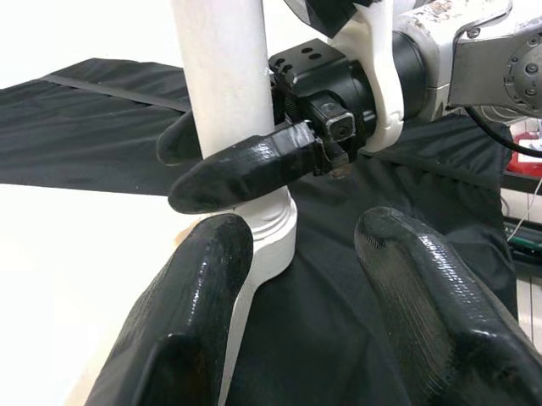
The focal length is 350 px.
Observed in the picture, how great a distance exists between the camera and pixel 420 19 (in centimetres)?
16.9

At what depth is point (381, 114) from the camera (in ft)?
0.516

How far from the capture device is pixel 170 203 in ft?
0.489

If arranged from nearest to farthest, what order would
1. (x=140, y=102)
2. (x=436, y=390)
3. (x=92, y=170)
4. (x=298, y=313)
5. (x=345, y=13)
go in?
1. (x=436, y=390)
2. (x=345, y=13)
3. (x=298, y=313)
4. (x=92, y=170)
5. (x=140, y=102)

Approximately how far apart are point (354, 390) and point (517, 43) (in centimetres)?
17.9

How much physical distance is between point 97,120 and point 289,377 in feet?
1.008

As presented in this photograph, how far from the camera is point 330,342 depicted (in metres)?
0.170

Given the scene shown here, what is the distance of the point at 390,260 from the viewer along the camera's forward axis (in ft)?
0.249

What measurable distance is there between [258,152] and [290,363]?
0.339 ft

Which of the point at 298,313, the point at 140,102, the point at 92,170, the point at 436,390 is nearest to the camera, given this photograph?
the point at 436,390

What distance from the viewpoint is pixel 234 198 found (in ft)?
0.446

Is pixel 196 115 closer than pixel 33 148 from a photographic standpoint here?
Yes

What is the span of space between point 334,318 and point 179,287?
0.136 m

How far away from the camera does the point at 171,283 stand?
0.210 ft

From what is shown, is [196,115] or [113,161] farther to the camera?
[113,161]

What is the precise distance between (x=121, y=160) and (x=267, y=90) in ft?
0.607

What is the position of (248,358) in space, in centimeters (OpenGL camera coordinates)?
(-1.2, -7.7, -16.8)

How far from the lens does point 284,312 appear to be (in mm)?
186

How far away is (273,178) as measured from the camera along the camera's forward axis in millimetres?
137

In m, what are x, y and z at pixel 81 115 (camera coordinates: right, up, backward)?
(-0.199, 0.091, -0.352)

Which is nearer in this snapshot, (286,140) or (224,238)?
(224,238)

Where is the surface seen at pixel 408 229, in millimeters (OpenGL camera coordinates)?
(30, -6, -76)

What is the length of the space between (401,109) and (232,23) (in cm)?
8.4
